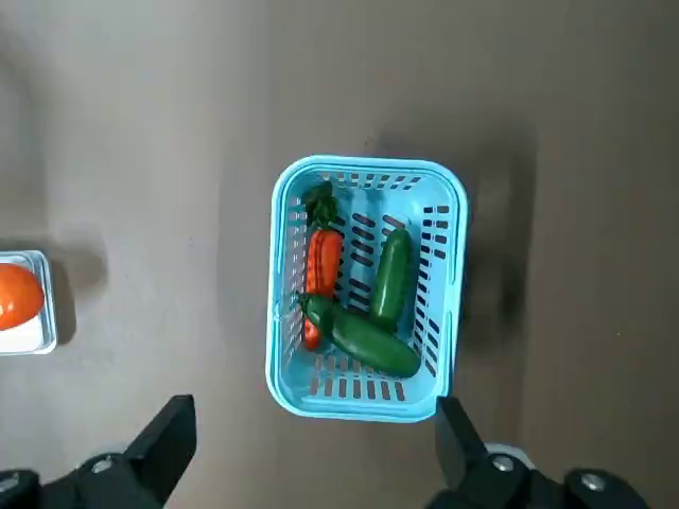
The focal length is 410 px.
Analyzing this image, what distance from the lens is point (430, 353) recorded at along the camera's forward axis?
48.7 cm

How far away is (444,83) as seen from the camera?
548 millimetres

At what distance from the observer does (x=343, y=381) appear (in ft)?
1.65

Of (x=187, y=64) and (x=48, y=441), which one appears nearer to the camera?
(x=187, y=64)

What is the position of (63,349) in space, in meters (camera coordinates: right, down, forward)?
(-0.408, 0.137, 0.598)

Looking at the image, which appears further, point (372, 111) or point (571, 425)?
point (571, 425)

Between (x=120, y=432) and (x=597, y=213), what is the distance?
758 millimetres

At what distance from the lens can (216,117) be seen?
21.99 inches

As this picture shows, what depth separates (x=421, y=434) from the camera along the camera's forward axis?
60.1cm

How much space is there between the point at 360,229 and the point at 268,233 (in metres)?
0.13

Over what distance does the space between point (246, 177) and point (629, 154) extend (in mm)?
523

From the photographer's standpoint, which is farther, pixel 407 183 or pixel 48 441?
pixel 48 441

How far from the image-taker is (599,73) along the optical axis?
0.54 meters

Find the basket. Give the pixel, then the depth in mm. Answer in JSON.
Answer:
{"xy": [361, 163], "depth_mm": 411}

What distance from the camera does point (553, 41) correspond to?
1.771ft

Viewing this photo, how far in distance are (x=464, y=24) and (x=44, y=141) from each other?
0.59 meters

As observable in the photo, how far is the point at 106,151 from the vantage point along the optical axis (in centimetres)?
56.6

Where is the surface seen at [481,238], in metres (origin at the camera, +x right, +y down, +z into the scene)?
(0.194, -0.025, 0.569)
